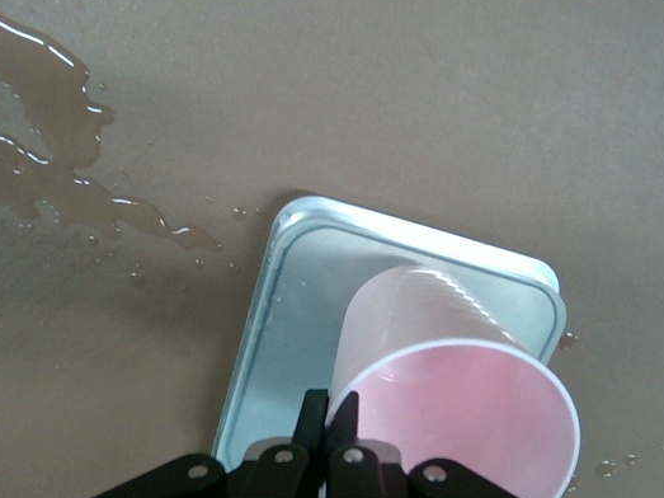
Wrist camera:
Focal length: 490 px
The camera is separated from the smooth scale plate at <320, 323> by 22.0 cm.
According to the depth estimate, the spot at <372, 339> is 14.7 cm from the camera.
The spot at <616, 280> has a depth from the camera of 26.1 cm.
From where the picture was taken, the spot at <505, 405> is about 17.8 cm away.
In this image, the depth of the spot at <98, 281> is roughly 25.1 cm.
